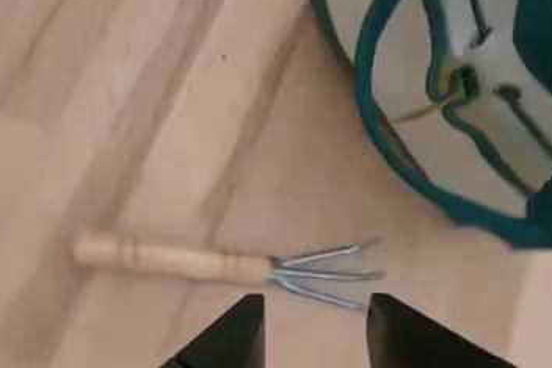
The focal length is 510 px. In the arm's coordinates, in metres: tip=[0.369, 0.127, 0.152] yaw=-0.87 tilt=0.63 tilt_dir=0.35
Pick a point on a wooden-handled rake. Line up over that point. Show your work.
Wooden-handled rake: pixel (215, 265)
Where the gripper would land: (212, 329)
Error right in the picture ≈ 0.000 m
Error up in the picture ≈ 0.030 m
Picture right, in the arm's axes = (cos(yaw), sin(yaw)) = (cos(-0.87), sin(-0.87)) = (0.645, -0.764)
Picture up, in the arm's axes = (-sin(yaw), cos(yaw)) = (0.764, 0.645)
Move = error right × picture right + error up × picture up = 0.000 × (0.645, -0.764) + 0.030 × (0.764, 0.645) = (0.023, 0.019) m
Target = tip + move = (0.369, 0.127) + (0.023, 0.019) = (0.392, 0.146) m
Distance to move = √(0.023² + 0.019²) = 0.030 m
Already lined up (within 0.02 m)? 0.030 ≥ 0.02, so no
